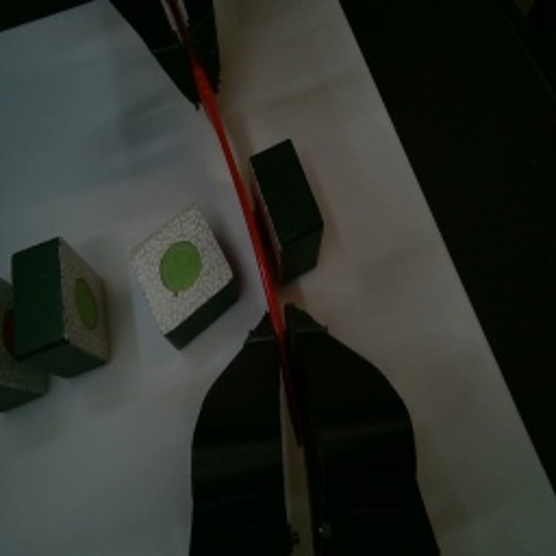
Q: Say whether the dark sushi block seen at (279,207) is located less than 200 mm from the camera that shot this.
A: yes
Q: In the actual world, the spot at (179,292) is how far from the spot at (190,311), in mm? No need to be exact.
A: 8
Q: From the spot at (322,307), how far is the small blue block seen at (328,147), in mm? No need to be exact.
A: no small blue block in this image
